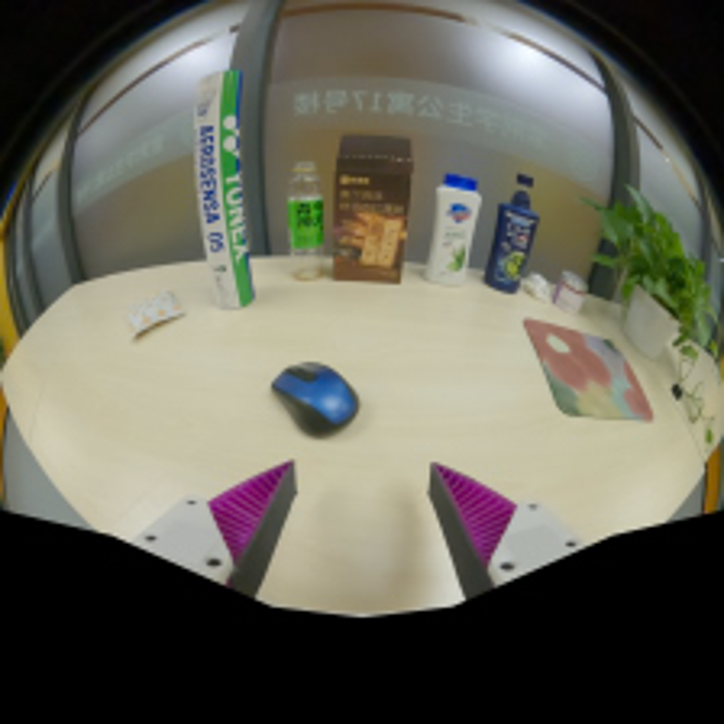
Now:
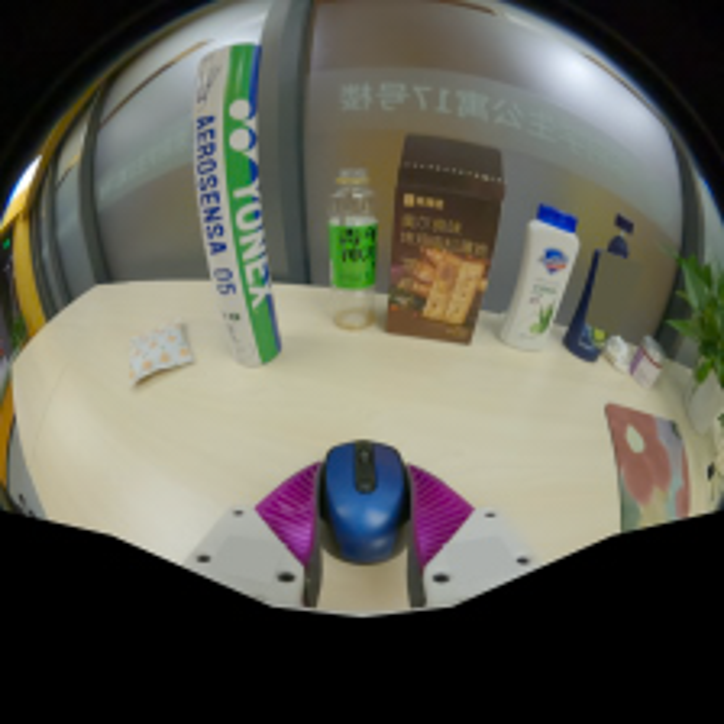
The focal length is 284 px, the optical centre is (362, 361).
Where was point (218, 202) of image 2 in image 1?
[215, 185]
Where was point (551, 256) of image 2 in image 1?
[456, 210]
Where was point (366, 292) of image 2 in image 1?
[317, 254]
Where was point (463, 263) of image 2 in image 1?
[387, 220]
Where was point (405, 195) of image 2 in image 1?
[342, 176]
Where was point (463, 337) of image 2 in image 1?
[394, 278]
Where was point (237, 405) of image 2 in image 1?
[225, 333]
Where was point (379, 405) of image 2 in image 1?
[331, 321]
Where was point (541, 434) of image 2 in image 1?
[459, 334]
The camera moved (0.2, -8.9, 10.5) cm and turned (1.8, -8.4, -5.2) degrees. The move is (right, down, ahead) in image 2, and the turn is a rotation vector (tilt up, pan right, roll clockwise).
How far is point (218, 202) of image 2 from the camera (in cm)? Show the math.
Match in image 1: (215, 185)
Lens distortion: too large to triangulate
Depth by eye ~ 20.0 cm
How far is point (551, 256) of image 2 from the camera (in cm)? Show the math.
Match in image 1: (456, 210)
Lens distortion: too large to triangulate
Depth by eye ~ 26.7 cm
